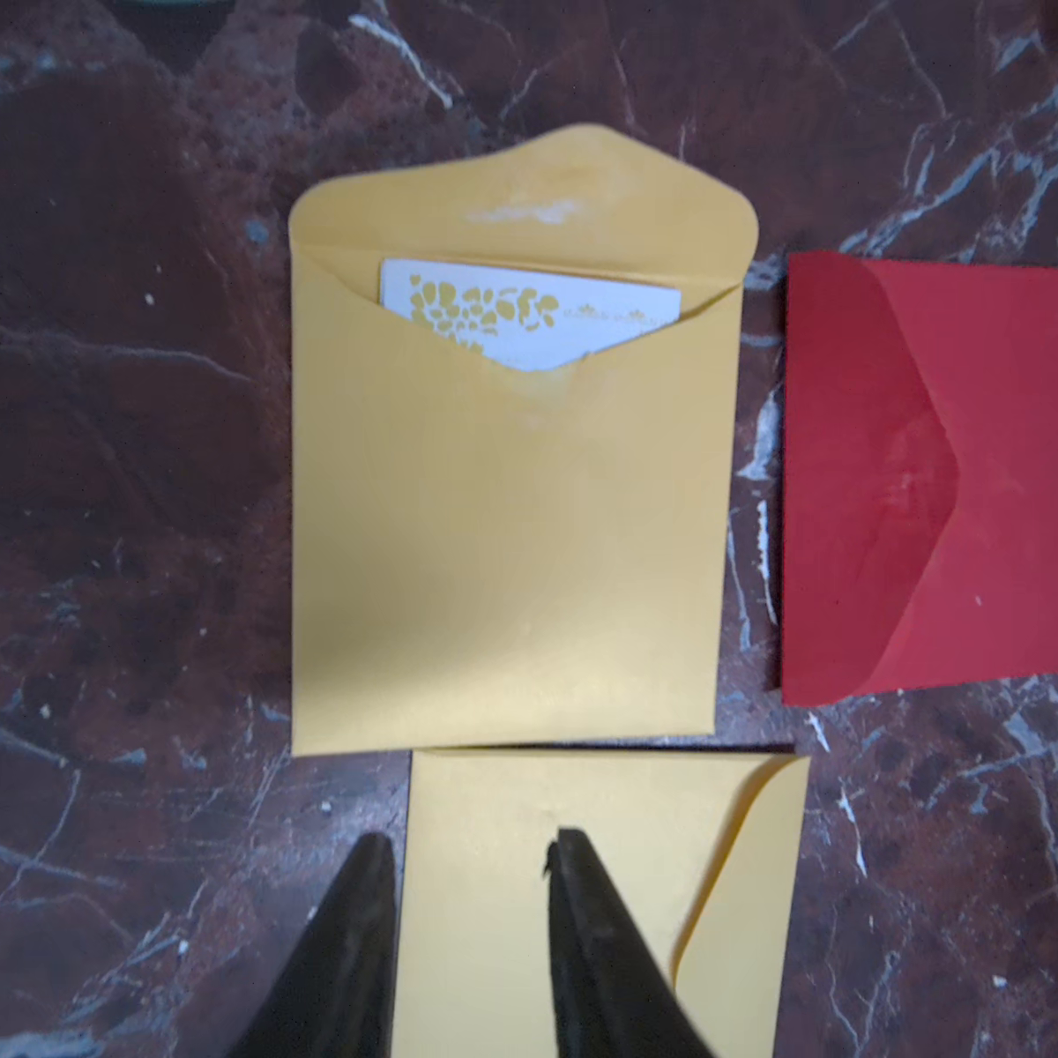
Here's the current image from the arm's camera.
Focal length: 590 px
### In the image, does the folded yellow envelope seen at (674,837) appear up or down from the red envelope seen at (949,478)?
Down

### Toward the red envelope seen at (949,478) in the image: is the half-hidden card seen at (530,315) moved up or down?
Down

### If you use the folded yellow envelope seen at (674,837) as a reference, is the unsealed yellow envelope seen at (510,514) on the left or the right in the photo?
Left

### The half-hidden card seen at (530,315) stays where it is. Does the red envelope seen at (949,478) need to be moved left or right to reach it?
Left

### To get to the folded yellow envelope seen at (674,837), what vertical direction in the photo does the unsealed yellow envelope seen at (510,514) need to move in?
Down

